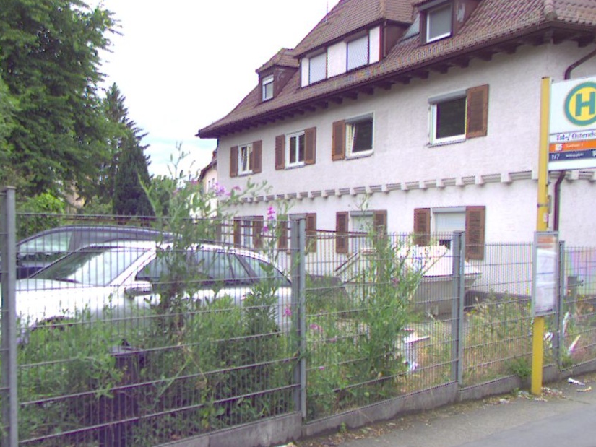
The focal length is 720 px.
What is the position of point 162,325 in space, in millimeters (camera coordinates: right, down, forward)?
(-891, 647, 4656)

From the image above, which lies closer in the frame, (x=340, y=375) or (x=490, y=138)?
(x=340, y=375)

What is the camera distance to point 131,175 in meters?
38.1

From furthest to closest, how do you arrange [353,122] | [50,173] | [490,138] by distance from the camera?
[50,173] → [353,122] → [490,138]

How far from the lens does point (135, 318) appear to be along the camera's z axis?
166 inches

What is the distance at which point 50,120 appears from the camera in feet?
89.0

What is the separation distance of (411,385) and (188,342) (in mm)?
3036

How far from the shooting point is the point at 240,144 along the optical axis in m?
30.9

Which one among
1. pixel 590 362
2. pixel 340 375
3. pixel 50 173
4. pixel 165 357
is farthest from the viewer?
pixel 50 173

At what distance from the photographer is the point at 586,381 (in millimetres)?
9356

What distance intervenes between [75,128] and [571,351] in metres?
23.9

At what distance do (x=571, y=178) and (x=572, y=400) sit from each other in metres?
11.4

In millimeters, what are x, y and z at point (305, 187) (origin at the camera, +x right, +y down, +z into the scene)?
(164, -1221, 26395)

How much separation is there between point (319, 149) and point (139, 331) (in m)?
21.6

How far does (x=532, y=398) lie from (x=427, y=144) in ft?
45.2

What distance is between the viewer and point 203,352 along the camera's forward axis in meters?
4.79

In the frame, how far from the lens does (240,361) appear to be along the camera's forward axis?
17.3 ft

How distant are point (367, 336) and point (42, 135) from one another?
23104 mm

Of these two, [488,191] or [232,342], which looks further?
[488,191]

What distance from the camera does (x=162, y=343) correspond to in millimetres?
4766

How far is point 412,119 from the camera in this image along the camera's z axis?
21.7 metres

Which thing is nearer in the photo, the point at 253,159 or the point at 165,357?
the point at 165,357

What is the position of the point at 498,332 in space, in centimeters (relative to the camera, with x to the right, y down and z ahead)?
(236, 129, 940)
